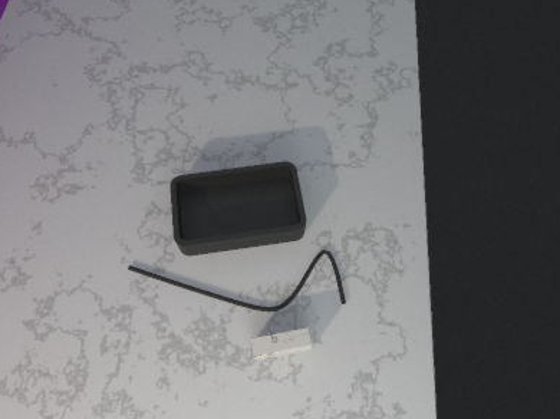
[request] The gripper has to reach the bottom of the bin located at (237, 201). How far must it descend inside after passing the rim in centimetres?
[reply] 3.5 cm
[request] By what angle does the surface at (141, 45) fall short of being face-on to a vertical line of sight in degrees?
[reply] 0 deg
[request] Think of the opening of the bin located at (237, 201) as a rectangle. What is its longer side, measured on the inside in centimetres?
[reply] 17.8 cm
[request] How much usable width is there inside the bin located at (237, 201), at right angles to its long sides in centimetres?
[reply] 10.1 cm
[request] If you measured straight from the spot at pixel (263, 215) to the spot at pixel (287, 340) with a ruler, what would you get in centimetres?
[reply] 20.1 cm
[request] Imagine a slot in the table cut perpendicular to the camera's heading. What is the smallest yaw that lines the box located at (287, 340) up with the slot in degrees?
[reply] 11 deg
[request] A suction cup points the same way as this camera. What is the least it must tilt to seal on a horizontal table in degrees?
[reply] 25 deg
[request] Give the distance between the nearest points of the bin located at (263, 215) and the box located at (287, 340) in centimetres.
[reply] 14.0 cm
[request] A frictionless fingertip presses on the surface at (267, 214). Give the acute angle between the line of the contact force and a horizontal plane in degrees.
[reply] 90 deg
